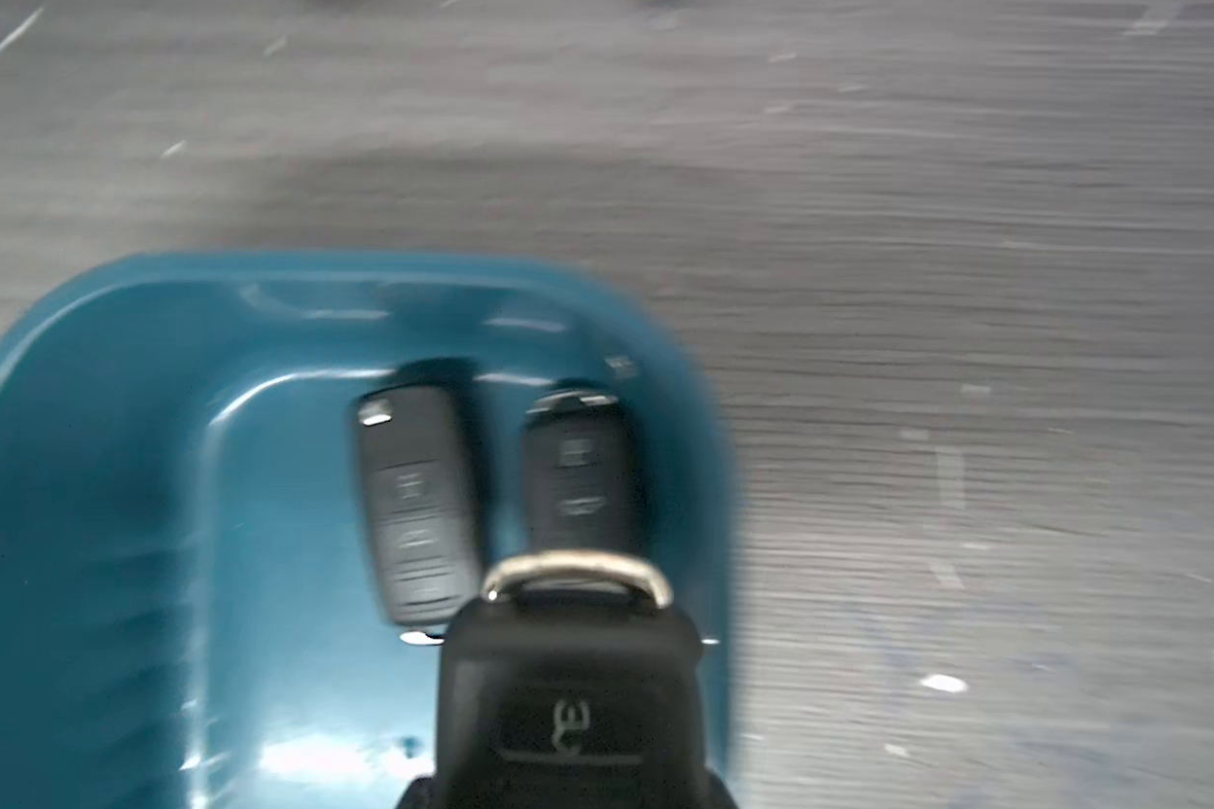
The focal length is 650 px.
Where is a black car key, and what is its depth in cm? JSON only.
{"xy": [413, 451], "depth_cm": 16.8}
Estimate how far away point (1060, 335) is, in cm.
18.7
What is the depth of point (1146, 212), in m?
0.185
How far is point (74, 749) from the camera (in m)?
0.158
